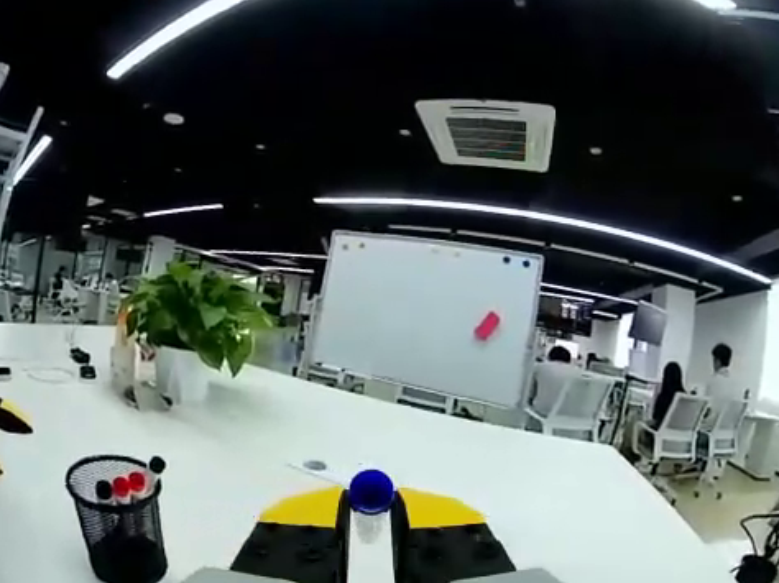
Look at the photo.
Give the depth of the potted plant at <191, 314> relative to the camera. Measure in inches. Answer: The distance from the camera to the potted plant at <191, 314> is 27.3 inches.
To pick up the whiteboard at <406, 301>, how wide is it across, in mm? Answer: The span of the whiteboard at <406, 301> from edge to edge is 603 millimeters.
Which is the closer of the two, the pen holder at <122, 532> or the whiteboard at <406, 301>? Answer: Of the pen holder at <122, 532> and the whiteboard at <406, 301>, the one in front from the camera's view is the pen holder.
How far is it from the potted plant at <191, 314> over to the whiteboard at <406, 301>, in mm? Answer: distance from the potted plant at <191, 314> to the whiteboard at <406, 301> is roughly 938 millimeters
